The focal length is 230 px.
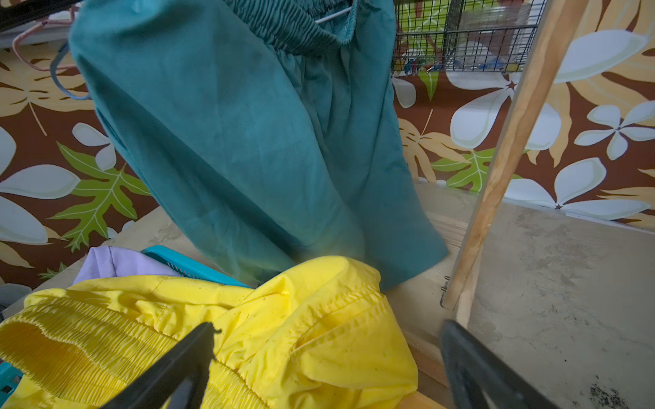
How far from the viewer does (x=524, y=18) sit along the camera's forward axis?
362 mm

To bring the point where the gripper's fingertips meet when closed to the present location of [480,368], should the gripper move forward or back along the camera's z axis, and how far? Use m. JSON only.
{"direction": "back", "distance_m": 0.024}

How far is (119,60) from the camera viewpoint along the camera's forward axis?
0.124 meters

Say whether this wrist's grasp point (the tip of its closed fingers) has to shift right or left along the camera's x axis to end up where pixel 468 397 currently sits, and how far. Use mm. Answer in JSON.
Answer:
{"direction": "right", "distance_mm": 49}

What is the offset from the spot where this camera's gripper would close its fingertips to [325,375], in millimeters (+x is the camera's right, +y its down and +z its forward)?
(-1, 75, 85)

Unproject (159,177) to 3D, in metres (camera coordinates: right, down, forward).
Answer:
(-0.115, -0.017, 0.158)

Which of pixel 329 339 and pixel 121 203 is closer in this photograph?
pixel 329 339

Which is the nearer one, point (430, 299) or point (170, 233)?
point (430, 299)

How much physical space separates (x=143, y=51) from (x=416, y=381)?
30.4 cm

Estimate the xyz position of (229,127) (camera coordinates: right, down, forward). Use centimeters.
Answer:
(-6.7, -4.9, 15.9)

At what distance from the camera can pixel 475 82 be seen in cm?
45.6

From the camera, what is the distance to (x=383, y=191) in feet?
1.375

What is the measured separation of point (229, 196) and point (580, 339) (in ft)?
1.555

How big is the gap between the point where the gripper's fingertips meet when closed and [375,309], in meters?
0.137

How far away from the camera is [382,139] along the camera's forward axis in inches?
15.20

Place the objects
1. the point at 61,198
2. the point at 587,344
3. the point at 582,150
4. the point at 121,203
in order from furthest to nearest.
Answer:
the point at 121,203
the point at 61,198
the point at 582,150
the point at 587,344

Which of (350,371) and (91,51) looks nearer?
(91,51)

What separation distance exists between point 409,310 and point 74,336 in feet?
1.306

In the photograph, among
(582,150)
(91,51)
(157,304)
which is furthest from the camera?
(582,150)

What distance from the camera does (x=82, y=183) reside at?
1.870 feet

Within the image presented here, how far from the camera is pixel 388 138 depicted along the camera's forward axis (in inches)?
15.05

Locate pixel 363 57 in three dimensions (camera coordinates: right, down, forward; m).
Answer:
(0.055, -0.200, 0.335)

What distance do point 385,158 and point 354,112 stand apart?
0.091 metres

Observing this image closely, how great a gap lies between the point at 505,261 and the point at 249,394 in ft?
1.459

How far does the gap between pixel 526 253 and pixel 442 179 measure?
244 mm

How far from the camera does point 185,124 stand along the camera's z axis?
148mm

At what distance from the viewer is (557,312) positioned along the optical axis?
0.336 metres
